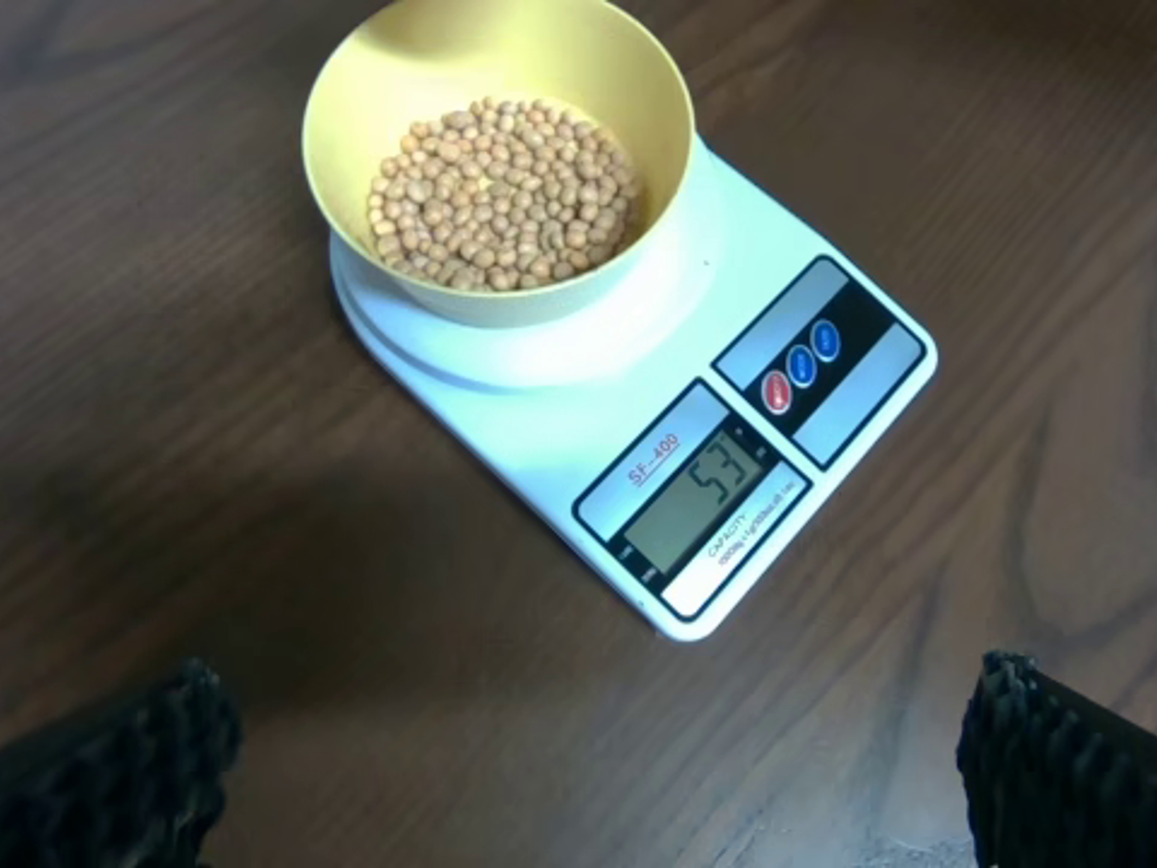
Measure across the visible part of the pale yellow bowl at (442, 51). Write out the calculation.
Physical size ≈ 11.8 cm
Opposite edges: (304, 162), (688, 162)
Size in the image = 688 - 304 = 384 px
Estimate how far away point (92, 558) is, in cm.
26.5
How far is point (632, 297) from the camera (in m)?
0.27
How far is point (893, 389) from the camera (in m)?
0.29
